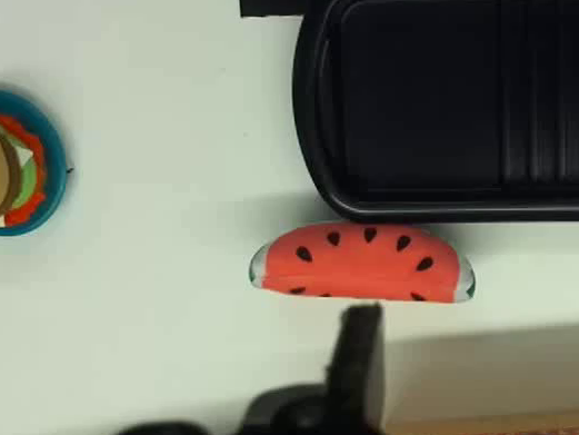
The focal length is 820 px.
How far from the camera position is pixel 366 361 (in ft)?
0.436

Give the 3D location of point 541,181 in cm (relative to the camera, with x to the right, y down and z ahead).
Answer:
(16.1, -2.3, 50.4)

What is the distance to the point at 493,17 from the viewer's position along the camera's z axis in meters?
0.493

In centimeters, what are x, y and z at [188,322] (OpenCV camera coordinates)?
(-6.8, 7.4, 59.4)

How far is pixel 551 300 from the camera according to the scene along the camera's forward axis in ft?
1.704

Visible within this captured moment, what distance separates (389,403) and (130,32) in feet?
0.997

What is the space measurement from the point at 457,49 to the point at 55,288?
0.330 m

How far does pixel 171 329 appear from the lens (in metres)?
0.599

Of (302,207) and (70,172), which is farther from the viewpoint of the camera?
(70,172)

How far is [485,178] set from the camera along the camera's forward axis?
51.4cm

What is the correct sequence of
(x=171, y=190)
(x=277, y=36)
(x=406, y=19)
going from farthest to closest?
(x=171, y=190) → (x=277, y=36) → (x=406, y=19)

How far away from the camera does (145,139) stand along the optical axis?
58.0 cm

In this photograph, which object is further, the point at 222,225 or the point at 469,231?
the point at 222,225

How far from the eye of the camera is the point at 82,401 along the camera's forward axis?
0.628 m

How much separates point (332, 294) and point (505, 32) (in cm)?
19.6

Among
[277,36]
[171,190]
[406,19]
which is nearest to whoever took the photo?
[406,19]

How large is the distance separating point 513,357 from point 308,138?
0.200 metres

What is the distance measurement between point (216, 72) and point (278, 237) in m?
0.121

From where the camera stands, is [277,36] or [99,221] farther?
[99,221]

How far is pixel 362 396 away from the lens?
0.125 m

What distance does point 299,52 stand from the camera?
1.680 feet

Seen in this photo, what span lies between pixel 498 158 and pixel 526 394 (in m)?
0.163

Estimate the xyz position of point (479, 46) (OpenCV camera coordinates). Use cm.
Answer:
(11.8, -10.8, 50.0)
